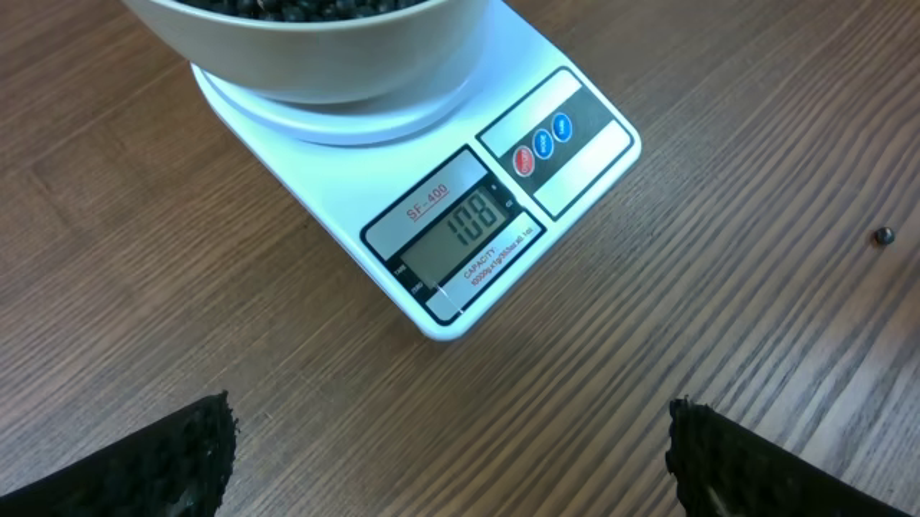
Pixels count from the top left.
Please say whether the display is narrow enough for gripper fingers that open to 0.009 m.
No.

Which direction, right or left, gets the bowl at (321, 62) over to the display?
Right.

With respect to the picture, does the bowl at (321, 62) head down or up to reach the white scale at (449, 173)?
Down.

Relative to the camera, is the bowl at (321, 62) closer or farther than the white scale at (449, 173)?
Closer.

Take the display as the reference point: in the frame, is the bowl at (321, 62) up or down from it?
Up.

